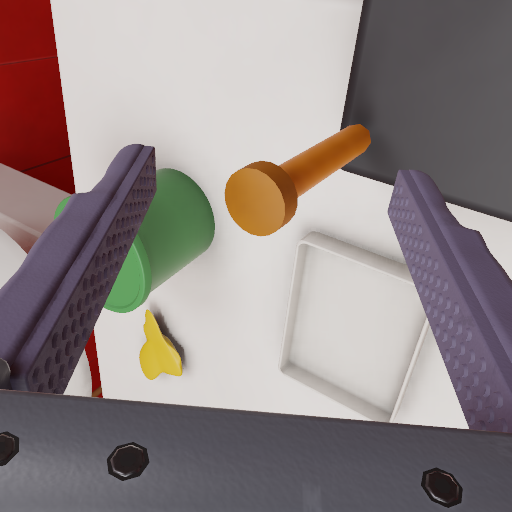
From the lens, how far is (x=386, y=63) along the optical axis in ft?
0.834

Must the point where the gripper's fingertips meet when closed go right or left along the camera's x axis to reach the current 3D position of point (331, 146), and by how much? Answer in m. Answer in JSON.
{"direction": "right", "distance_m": 0.029}

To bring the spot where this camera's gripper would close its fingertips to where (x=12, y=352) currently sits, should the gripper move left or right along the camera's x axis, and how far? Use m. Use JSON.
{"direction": "left", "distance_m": 0.047}

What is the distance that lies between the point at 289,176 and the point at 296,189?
1.4 centimetres

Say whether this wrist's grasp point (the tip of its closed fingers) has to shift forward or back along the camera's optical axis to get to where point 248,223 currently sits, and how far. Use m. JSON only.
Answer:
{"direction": "forward", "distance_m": 0.025}

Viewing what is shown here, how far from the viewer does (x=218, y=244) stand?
495mm

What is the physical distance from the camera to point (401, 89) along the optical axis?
0.256 m

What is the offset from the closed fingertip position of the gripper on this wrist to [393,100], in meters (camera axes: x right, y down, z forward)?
(0.068, -0.058, 0.094)

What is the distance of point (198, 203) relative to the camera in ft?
1.519

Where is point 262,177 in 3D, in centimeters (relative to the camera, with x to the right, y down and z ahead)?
(0.2, -2.9, 17.9)

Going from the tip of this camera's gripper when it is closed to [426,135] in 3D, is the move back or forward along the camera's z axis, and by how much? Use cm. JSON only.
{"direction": "forward", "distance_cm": 9.2}

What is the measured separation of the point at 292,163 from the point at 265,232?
35 millimetres

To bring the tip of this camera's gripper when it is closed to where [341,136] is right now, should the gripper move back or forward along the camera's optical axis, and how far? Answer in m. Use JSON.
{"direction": "forward", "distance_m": 0.073}

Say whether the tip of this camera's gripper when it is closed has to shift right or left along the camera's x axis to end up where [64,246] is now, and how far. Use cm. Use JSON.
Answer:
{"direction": "left", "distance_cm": 4.9}

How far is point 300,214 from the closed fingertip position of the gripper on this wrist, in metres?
0.259

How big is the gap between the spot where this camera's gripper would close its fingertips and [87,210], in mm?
68

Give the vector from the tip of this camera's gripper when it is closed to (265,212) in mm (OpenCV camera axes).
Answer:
(-3, 10, 18)

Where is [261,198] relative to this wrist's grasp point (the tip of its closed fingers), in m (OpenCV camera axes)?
(-0.004, 0.005, 0.016)

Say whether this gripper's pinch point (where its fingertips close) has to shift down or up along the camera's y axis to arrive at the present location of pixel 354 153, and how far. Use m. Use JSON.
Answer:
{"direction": "up", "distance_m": 0.025}

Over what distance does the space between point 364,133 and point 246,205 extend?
3.97 inches
